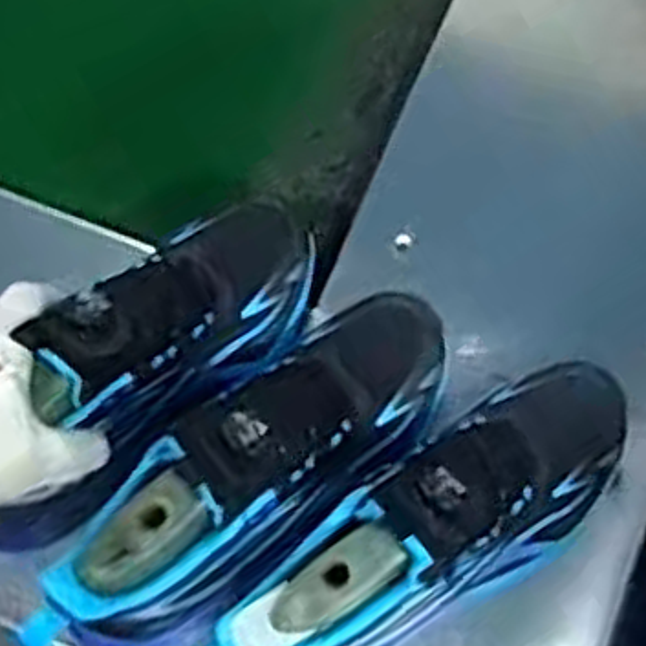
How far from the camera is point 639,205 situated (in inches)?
31.97

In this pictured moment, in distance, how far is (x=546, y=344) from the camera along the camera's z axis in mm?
773

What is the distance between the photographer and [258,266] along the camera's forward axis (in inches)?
28.77

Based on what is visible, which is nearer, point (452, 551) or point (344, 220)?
point (452, 551)

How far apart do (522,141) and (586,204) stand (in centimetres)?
6.4

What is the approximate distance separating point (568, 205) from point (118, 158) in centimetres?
31.7

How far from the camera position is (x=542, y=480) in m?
0.681

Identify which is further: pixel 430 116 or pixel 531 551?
pixel 430 116

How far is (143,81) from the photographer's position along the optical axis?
87.5cm

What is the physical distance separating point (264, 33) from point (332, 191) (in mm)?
143

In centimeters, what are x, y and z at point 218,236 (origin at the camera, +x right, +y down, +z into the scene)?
(-6.3, -5.3, 73.5)

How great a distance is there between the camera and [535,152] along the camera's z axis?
0.827 m

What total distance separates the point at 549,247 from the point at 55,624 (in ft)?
1.268

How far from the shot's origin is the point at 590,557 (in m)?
0.725

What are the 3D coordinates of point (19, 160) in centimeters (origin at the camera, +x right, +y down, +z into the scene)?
(-21.1, -11.5, 85.0)

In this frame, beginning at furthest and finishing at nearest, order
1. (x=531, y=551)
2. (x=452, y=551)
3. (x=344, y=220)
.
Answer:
1. (x=344, y=220)
2. (x=531, y=551)
3. (x=452, y=551)

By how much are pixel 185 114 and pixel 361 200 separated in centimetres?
15.0

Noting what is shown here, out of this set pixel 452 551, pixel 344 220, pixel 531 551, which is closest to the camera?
pixel 452 551

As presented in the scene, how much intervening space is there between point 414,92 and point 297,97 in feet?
0.279

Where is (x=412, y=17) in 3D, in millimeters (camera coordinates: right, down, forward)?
(65, -222, 853)

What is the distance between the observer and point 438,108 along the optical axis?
0.832m

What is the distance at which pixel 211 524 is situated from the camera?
63.0 cm

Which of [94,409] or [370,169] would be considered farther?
[370,169]
